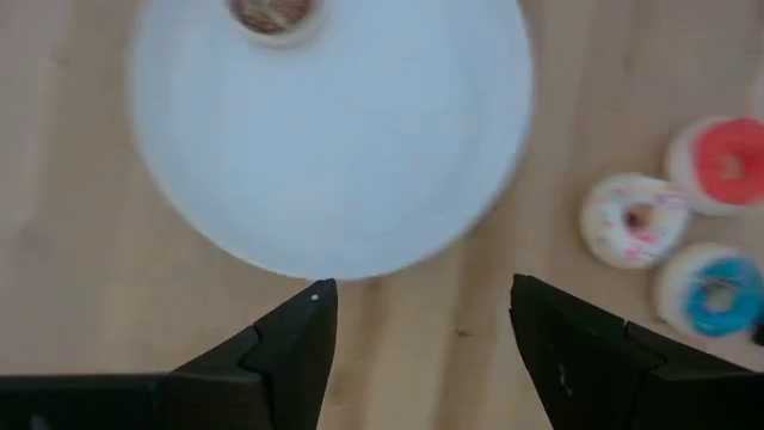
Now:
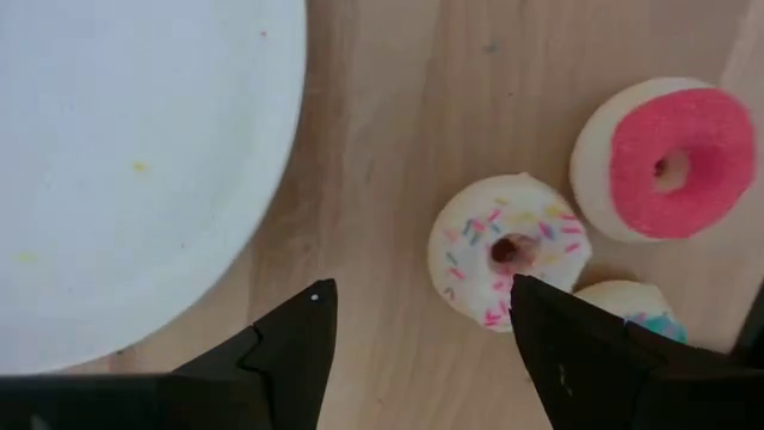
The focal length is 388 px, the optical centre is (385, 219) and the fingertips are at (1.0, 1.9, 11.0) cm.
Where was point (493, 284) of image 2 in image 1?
[630, 233]
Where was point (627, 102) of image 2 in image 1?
[693, 128]
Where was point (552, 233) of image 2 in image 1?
[663, 199]
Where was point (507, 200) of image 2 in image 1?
[632, 181]
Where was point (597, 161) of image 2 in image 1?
[682, 161]
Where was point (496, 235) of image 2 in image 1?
[629, 200]
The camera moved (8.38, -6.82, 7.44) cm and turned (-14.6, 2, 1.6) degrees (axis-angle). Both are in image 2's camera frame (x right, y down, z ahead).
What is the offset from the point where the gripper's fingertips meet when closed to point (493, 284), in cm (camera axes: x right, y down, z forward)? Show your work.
In image 1: (630, 233)
Lens distortion: small
With the camera's turn undone = (630, 233) rotated by (14.6, -2, -1.6) degrees = (616, 127)
Parallax in y = 127 − 284 = -157 px
Pixels from centre = 127 − 219 = -92 px
Depth = (focal length × move down − pixels from centre × move ahead) / parallax = (388 × (-6.82) − (-92) × 7.44) / (-157) = (-2646.16 − (-684.48)) / (-157) = -1961.68 / (-157) = 12.5 cm
Right of the camera = (x − centre x) × depth / focal length = (493 − 385) × 12.5 / 388 = 3.5 cm
Down from the camera = (y − centre y) × depth / focal length = (284 − 219) × 12.5 / 388 = 2.1 cm
From the fingertips = (right, down, depth) − fingertips = (3.5, 2.1, 12.5) − (1.0, 1.9, 11.0) = (2.5, 0.2, 1.5) cm
Between the fingers? maybe
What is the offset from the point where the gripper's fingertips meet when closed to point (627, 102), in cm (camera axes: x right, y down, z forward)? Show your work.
In image 1: (693, 128)
Lens distortion: small
With the camera's turn undone = (693, 128) rotated by (14.6, -2, -1.6) degrees = (697, 9)
Parallax in y = 9 − 102 = -93 px
Pixels from centre = 9 − 219 = -210 px
Depth = (focal length × move down − pixels from centre × move ahead) / parallax = (388 × (-6.82) − (-210) × 7.44) / (-93) = (-2646.16 − (-1562.4)) / (-93) = -1083.76 / (-93) = 11.7 cm
Right of the camera = (x − centre x) × depth / focal length = (627 − 385) × 11.7 / 388 = 7.3 cm
Down from the camera = (y − centre y) × depth / focal length = (102 − 219) × 11.7 / 388 = -3.5 cm
From the fingertips = (right, down, depth) − fingertips = (7.3, -3.5, 11.7) − (1.0, 1.9, 11.0) = (6.3, -5.4, 0.7) cm
Between the fingers? no
